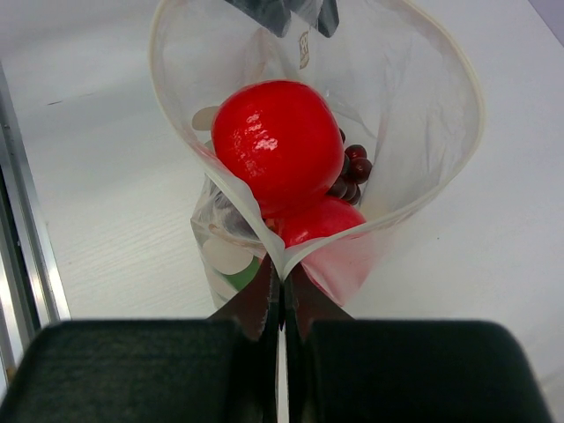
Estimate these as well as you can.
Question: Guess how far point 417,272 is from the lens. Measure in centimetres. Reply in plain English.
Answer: About 37.0 centimeters from the camera.

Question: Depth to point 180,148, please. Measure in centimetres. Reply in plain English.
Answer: Maybe 38.5 centimeters.

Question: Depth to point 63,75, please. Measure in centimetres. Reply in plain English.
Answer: It's about 39.8 centimeters away.

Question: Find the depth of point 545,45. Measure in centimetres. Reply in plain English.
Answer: It's roughly 48.4 centimeters from the lens.

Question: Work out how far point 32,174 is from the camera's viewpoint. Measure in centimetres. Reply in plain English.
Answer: I'd estimate 36.0 centimeters.

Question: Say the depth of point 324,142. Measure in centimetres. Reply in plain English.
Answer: About 18.0 centimeters from the camera.

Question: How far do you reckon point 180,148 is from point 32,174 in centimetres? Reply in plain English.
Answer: Close to 15.5 centimeters.

